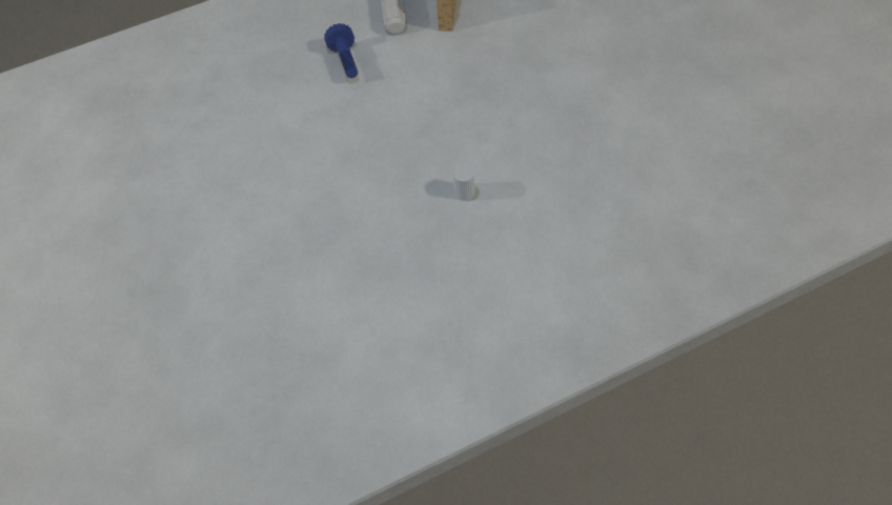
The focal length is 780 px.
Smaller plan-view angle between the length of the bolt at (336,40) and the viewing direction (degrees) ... 13
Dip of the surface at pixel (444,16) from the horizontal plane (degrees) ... 90
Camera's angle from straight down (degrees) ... 32
